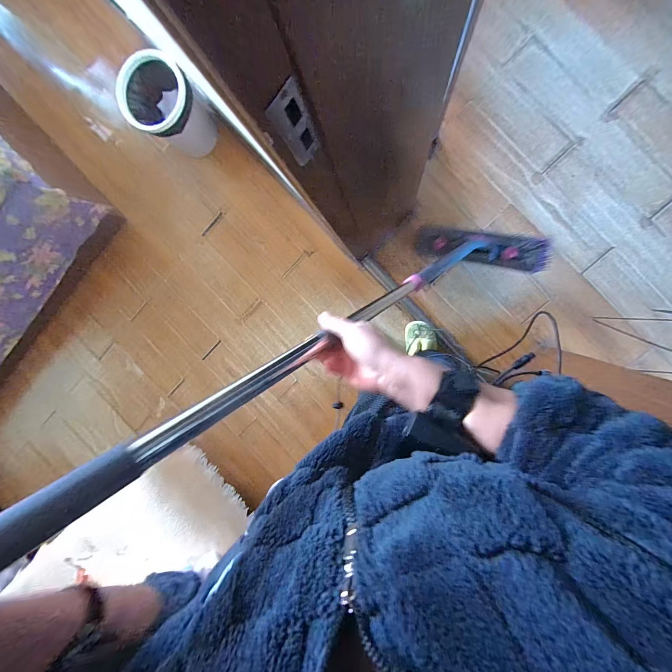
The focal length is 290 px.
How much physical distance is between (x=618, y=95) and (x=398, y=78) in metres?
0.903

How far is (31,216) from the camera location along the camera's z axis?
1.096 meters

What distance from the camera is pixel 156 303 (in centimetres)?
150.2

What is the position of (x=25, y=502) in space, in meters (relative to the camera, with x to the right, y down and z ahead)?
(-0.184, 0.098, 0.174)

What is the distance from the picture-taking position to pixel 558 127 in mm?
1169

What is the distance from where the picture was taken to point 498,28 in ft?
3.591

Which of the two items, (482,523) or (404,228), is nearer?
(482,523)

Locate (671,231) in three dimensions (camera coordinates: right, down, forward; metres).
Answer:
(1.349, -0.421, 1.182)

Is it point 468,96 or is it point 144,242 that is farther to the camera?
point 144,242

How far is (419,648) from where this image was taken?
0.387 ft

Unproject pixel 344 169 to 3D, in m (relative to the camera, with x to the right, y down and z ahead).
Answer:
(0.035, -0.651, 1.147)

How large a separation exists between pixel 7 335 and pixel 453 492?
6.946ft

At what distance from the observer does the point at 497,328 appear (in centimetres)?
130.2

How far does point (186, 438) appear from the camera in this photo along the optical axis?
24.7cm

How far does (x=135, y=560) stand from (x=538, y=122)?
247.7 cm

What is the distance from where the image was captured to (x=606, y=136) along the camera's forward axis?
1165 millimetres

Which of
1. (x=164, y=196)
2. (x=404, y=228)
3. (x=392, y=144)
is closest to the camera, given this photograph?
(x=392, y=144)

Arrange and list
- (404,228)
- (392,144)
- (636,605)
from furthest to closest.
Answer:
(404,228)
(392,144)
(636,605)

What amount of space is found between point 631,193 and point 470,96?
0.758m

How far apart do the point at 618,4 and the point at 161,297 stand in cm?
237.5

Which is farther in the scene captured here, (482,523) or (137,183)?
(137,183)

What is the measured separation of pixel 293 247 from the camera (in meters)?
1.348

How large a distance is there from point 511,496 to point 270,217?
1388 millimetres
